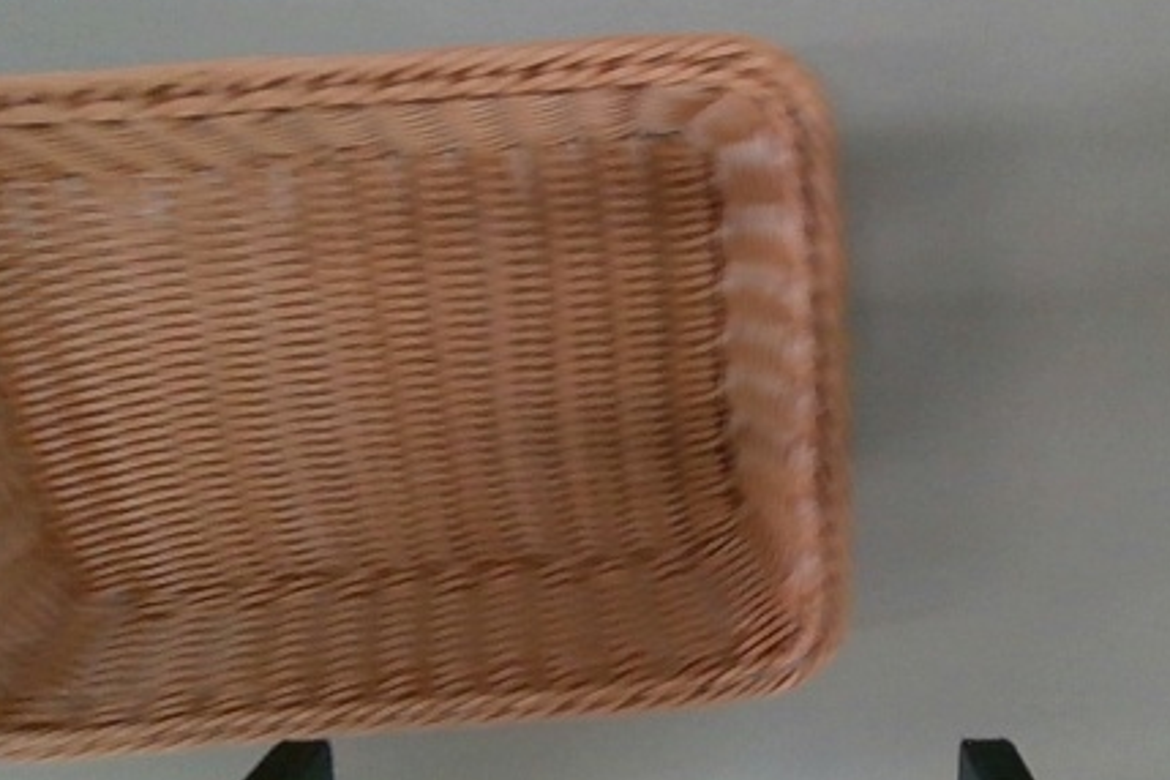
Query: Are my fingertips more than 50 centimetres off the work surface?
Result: No.
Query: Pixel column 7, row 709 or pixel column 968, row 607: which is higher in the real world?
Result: Pixel column 7, row 709.
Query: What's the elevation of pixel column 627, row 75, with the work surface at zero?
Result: 6.2 centimetres.
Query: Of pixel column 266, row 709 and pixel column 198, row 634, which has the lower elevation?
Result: Pixel column 198, row 634.
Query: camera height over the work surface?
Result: 38.9 centimetres.
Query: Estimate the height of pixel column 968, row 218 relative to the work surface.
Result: 0.0 centimetres.
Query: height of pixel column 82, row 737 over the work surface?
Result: 5.8 centimetres.
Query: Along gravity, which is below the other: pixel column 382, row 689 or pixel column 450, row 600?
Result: Pixel column 450, row 600.
